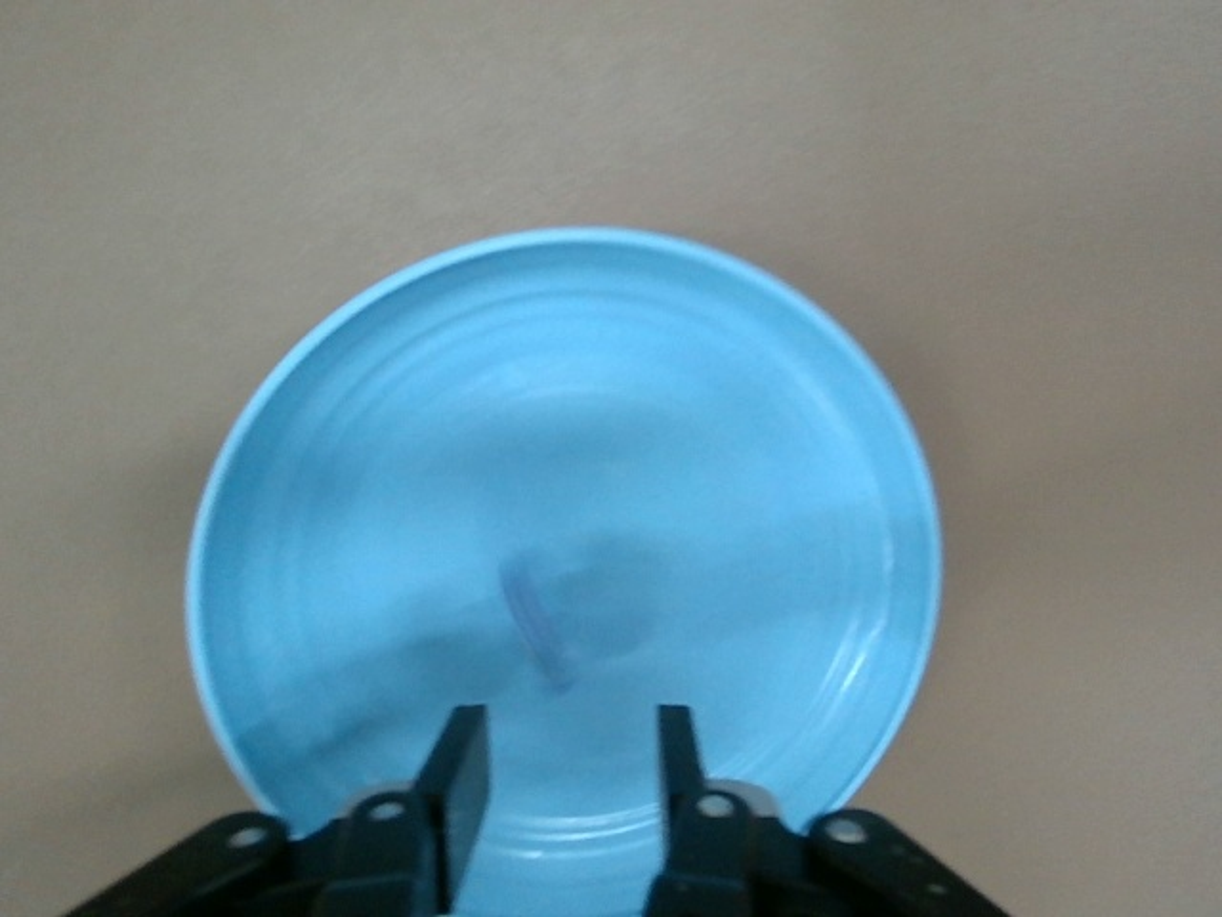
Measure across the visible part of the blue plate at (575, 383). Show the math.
Actual span ~ 19.5 cm
Edge pixels: (224, 751), (892, 393)
Span in pixels = sqrt((892 - 224)**2 + (751 - 393)**2) = 758 px
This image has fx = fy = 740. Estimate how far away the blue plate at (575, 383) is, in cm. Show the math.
Distance = focal length * actual span / span in pixels = 740 * 19.5 / 758 = 19.0 cm
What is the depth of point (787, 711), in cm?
22.6
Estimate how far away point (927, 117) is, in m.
0.21
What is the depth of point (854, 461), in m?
0.21
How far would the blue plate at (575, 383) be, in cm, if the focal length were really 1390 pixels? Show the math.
Distance = focal length * actual span / span in pixels = 1390 * 19.5 / 758 = 35.8 cm
